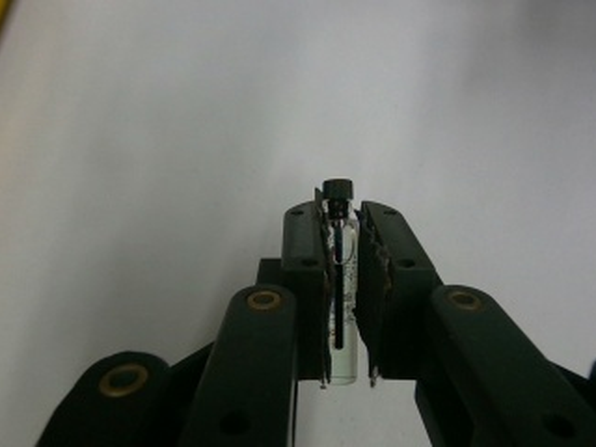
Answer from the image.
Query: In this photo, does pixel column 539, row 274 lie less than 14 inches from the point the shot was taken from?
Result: yes
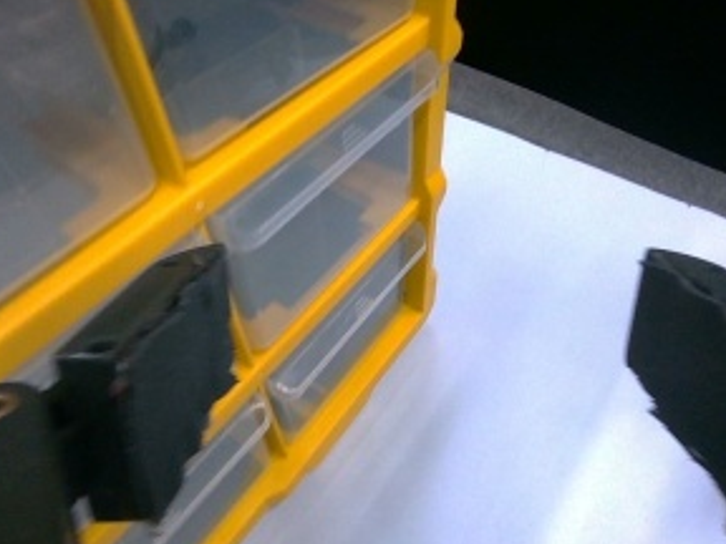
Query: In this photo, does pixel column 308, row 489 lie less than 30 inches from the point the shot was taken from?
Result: yes
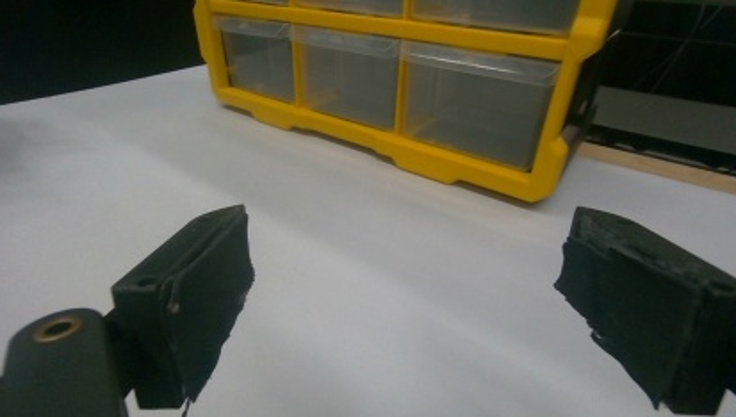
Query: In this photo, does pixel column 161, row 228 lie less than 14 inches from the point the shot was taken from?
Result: yes
